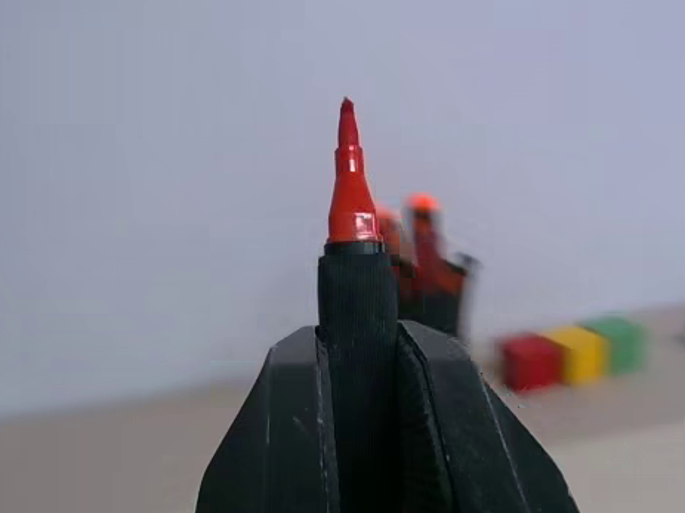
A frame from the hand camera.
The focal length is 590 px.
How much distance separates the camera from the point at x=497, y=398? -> 7.3cm
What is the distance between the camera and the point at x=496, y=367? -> 58.0cm
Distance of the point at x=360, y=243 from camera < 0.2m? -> yes
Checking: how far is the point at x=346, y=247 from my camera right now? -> 9.7cm
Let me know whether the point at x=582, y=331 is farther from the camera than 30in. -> no
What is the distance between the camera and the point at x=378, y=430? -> 8.7cm
